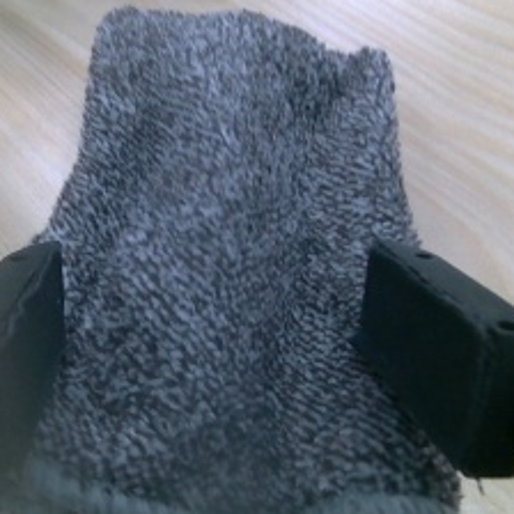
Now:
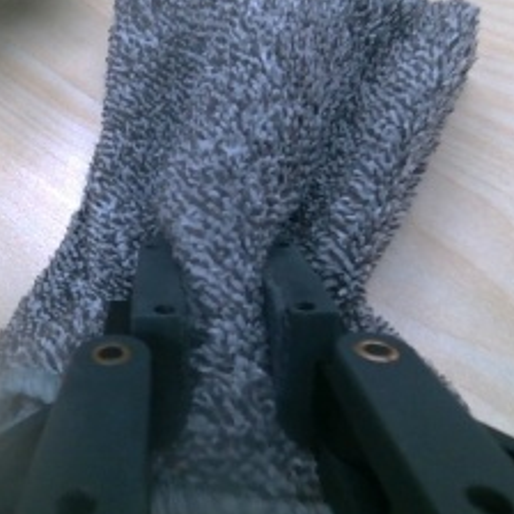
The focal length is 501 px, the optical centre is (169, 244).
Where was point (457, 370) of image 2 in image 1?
hidden
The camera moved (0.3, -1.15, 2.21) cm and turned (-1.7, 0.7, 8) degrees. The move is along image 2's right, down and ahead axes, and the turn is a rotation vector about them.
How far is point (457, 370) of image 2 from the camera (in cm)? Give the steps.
Same point in image 1: hidden, so can't triangulate
Estimated depth ≈ 10.9 cm
